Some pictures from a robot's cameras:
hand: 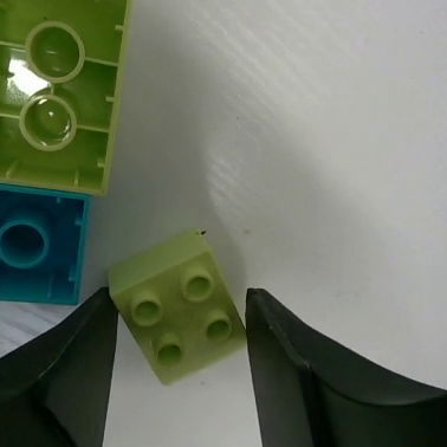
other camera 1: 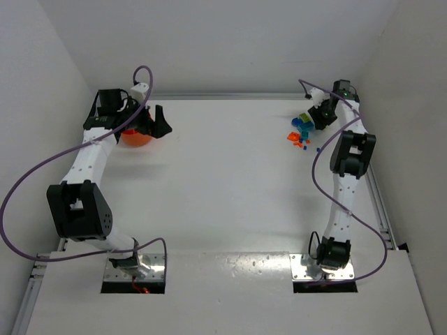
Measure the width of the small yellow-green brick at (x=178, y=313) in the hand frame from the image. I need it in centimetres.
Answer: around 3.1cm
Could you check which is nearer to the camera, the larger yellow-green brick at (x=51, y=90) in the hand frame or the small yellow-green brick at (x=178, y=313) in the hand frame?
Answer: the larger yellow-green brick
